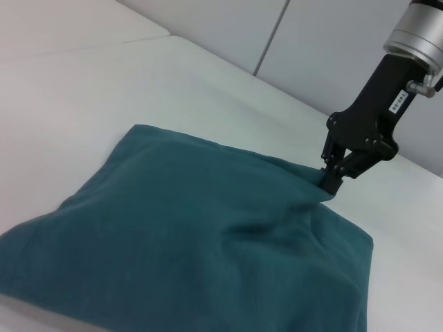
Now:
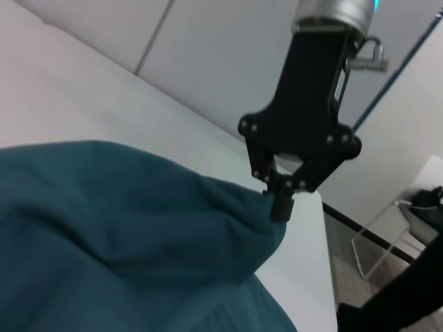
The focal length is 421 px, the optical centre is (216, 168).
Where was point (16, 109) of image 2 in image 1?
[167, 121]
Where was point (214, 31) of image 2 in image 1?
[334, 27]
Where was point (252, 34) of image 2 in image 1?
[375, 26]
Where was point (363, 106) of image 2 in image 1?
out of view
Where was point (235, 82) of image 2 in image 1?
[357, 76]
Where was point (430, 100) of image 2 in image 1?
out of view
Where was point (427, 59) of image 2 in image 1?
out of view
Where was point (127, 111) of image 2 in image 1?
[253, 114]
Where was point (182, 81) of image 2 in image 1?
[301, 79]
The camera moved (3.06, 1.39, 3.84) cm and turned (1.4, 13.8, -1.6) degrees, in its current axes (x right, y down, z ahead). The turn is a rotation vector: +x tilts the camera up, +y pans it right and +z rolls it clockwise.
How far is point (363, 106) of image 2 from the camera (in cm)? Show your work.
Match in image 1: out of view, so can't triangulate
Depth by eye ≈ 70.5 cm
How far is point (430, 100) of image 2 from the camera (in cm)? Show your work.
Match in image 1: out of view, so can't triangulate
Depth by eye ≈ 226.8 cm
